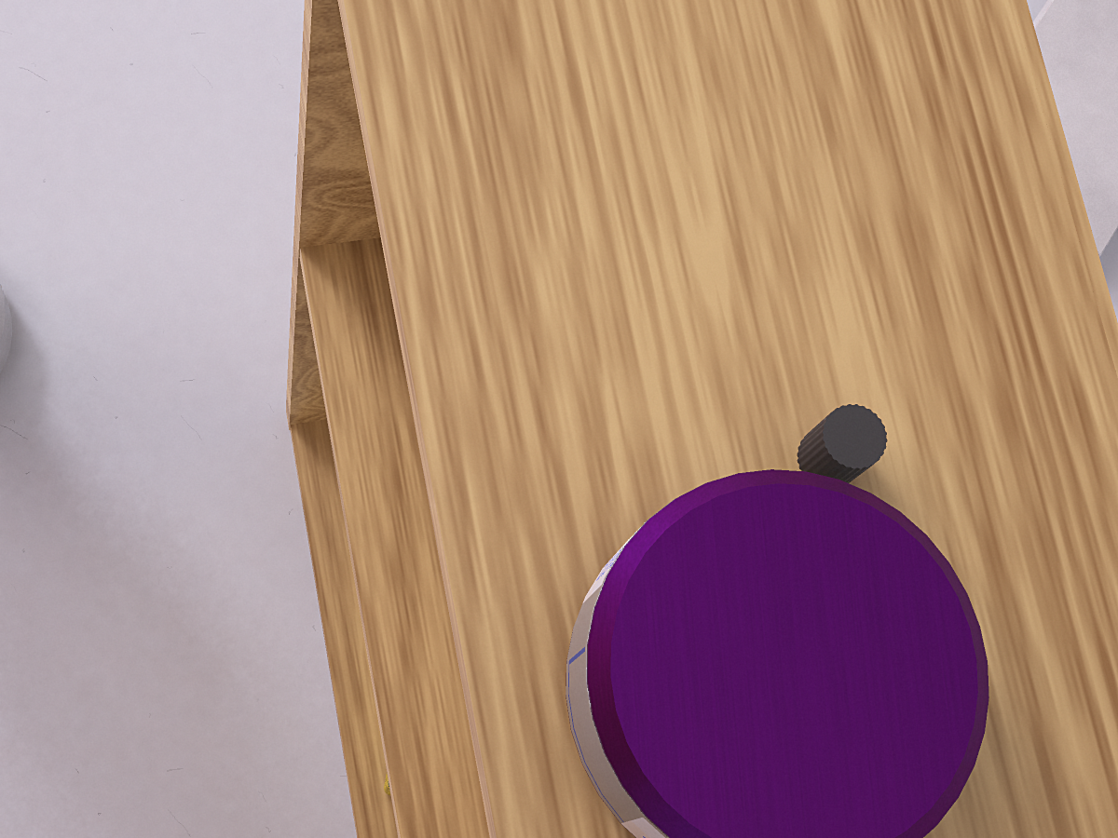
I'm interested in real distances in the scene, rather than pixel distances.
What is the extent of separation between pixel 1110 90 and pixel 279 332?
1.595 feet

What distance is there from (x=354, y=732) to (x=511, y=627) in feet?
1.648

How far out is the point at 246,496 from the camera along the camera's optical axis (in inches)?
35.74

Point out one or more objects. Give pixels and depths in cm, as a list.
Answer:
- can [778,668]: 36.3 cm

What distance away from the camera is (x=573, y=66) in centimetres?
43.1

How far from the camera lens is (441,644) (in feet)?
2.101

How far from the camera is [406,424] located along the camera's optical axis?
25.99 inches

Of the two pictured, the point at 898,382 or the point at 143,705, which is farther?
the point at 143,705

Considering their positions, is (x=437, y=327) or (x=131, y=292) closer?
(x=437, y=327)

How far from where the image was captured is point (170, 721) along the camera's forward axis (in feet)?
2.862

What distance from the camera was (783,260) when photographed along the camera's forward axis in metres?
0.426

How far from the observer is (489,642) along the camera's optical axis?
1.280ft

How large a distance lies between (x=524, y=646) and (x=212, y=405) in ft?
1.825

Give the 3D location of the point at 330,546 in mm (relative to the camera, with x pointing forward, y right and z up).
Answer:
(897, -114, -64)

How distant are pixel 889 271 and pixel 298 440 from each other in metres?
0.526

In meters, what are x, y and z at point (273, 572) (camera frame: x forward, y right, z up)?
(0.900, -0.143, -0.077)

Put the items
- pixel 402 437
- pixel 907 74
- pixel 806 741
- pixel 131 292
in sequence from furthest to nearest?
pixel 131 292 → pixel 402 437 → pixel 907 74 → pixel 806 741

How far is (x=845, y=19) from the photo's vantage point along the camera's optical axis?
446mm
